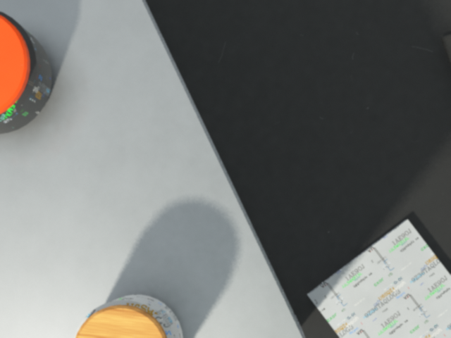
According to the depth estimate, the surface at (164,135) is 41.6 in from the camera.
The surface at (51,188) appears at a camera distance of 41.6 in.
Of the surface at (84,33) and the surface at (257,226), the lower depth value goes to the surface at (84,33).
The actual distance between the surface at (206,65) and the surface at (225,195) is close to 20.1 in.
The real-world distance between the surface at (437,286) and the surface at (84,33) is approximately 23.9 in.
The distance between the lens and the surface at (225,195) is 41.4 in.
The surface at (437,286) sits 59.0 in from the camera.
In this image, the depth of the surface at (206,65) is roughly 60.8 in.
